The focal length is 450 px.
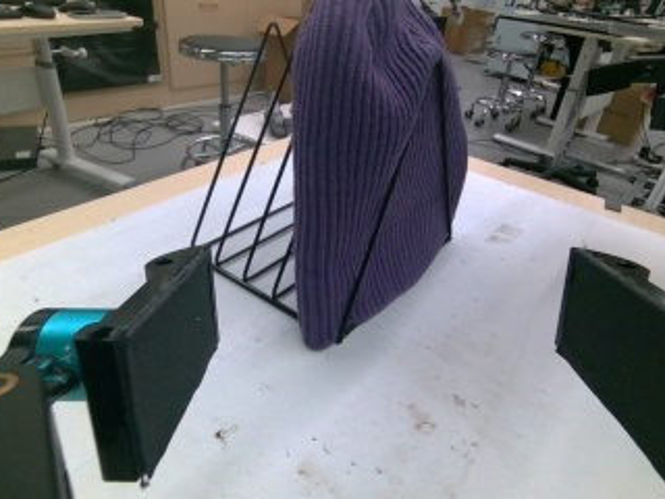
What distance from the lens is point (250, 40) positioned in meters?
1.739

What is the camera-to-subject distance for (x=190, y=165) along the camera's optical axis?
1942mm

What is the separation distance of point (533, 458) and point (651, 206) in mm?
1999

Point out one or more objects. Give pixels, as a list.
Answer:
- black wire rack (250,244)

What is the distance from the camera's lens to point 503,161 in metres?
2.344

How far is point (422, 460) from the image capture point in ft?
0.802

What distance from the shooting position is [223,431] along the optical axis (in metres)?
0.248

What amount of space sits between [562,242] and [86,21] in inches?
56.25

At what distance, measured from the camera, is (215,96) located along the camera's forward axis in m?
2.945

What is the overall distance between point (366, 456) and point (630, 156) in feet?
10.449

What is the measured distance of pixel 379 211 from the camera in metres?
0.300

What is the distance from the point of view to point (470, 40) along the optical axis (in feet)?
18.545

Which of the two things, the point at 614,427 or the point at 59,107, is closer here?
the point at 614,427

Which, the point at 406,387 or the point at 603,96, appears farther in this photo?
the point at 603,96

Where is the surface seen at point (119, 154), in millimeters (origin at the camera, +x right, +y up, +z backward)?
(-972, 432, -2066)

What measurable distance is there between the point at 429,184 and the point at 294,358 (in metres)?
0.173

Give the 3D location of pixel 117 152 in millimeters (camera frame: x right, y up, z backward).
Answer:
(-995, 448, -2094)

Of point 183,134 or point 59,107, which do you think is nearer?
point 59,107
